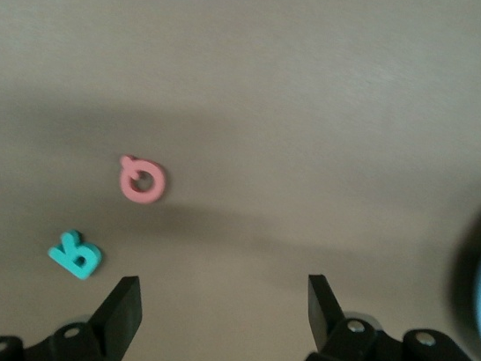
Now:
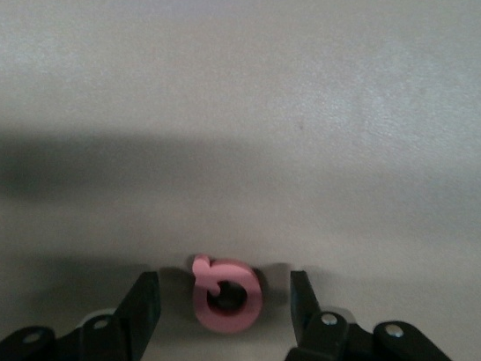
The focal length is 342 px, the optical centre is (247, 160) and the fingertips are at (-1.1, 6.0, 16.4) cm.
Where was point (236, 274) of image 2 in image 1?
[150, 168]
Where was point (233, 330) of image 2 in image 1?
[145, 201]
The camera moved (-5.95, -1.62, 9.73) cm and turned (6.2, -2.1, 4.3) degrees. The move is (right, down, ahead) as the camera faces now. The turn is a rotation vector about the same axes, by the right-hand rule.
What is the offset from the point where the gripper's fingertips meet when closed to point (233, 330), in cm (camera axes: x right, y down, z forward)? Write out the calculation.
Match in image 1: (145, 201)
Lens distortion: small
Without the rotation = (145, 201) rotated by (-6.2, 2.1, -4.3) degrees = (161, 246)
Parallax in y = 246 - 330 = -84 px
Pixels from centre = 246 - 160 = 86 px
Depth = (focal length × move down - pixels from centre × move ahead) / parallax = (342 × (-1.62) - 86 × 9.73) / (-84) = (-554.04 - 836.78) / (-84) = -1390.82 / (-84) = 16.6 cm
Right of the camera = (x - centre x) × depth / focal length = (233 - 247) × 16.6 / 342 = -0.7 cm
Down from the camera = (y - centre y) × depth / focal length = (330 - 160) × 16.6 / 342 = 8.3 cm
Offset = (right, down, depth) - fingertips = (-0.7, 8.3, 16.6) - (-1.1, 6.0, 16.4) = (0.4, 2.3, 0.2) cm
Between the fingers? no
